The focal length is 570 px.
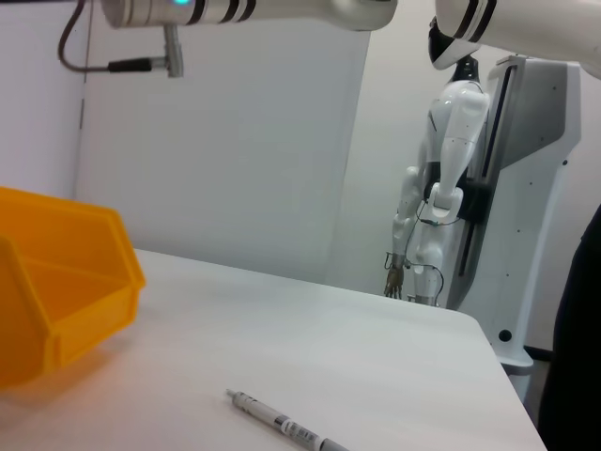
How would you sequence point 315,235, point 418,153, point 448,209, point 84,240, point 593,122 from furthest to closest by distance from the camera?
point 593,122 > point 418,153 > point 448,209 > point 315,235 > point 84,240

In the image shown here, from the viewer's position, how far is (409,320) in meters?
0.71

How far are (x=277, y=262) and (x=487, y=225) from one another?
1.23 meters

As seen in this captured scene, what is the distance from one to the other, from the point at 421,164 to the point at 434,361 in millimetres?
1569

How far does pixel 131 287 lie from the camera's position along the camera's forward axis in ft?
1.62

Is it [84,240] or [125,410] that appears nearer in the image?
[125,410]

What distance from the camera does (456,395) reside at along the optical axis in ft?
1.74

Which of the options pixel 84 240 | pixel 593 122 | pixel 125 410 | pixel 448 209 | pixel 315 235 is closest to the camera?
pixel 125 410

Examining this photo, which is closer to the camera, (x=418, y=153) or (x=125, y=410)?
(x=125, y=410)

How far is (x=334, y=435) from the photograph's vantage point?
16.85 inches

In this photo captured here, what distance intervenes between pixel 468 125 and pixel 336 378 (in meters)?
1.39

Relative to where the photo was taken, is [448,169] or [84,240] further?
[448,169]

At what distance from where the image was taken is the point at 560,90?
179.4 centimetres

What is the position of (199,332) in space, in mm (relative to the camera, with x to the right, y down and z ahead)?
(-95, 104, 573)

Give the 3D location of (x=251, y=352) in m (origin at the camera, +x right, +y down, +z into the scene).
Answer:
(-0.041, 0.119, 0.545)

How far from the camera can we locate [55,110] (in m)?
0.77

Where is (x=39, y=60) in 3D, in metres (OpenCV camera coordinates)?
(-0.313, -0.206, 0.712)

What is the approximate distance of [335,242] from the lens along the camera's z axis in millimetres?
2423

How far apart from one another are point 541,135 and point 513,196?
20.7 centimetres

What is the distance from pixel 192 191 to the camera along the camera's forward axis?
0.84m

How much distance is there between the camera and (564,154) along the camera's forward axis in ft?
5.93

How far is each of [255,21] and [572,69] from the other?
1.36m

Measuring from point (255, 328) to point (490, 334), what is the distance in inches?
60.05
